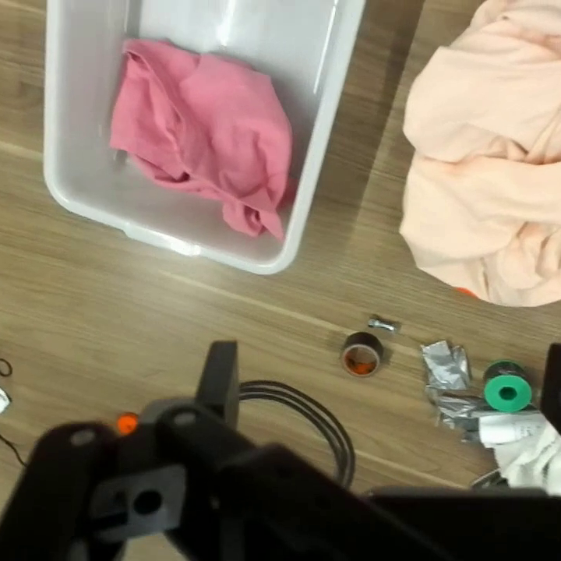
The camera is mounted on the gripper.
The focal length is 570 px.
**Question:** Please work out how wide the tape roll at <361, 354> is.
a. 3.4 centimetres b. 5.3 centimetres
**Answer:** b

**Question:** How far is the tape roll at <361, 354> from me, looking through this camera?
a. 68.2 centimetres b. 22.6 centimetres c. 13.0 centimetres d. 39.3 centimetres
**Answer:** a

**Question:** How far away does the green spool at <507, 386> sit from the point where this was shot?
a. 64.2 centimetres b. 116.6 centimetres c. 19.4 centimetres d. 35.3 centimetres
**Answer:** a

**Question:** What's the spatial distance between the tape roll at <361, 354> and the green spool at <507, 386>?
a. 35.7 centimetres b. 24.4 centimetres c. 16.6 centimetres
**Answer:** c

